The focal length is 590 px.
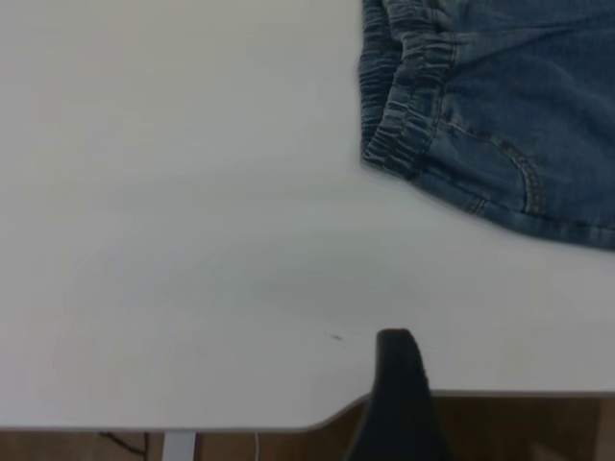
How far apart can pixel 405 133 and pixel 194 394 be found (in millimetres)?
239

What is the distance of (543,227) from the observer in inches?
16.82

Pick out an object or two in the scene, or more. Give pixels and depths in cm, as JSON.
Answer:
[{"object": "waistband", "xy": [404, 97], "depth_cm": 45.7}]

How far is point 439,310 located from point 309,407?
11.0 centimetres

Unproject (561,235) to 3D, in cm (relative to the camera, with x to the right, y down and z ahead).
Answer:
(17.7, -0.1, 42.5)

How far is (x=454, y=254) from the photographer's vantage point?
0.425 m

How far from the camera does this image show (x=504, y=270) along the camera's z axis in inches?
16.47

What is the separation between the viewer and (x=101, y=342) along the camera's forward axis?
15.71 inches

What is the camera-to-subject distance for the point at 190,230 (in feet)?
1.448

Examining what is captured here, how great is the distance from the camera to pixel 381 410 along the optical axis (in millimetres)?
94

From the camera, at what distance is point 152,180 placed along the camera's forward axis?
462 mm

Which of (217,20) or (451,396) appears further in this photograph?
(217,20)

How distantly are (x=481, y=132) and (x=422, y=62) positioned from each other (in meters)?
0.072

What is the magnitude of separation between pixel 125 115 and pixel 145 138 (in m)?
0.030

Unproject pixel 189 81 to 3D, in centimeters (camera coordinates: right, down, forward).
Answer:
(-10.5, -13.2, 49.8)

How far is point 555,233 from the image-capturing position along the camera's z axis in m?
0.426
